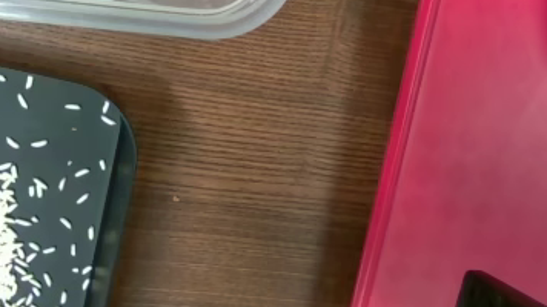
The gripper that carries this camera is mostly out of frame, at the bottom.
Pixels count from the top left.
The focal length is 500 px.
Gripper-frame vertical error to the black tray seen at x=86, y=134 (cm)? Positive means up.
-2.7

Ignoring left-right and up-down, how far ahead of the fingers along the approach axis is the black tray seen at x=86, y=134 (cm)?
11.8

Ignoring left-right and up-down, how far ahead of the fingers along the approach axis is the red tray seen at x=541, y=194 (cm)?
13.1

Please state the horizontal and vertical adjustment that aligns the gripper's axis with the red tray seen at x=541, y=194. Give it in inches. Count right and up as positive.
(6.2, -2.6)

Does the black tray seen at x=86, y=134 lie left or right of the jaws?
left

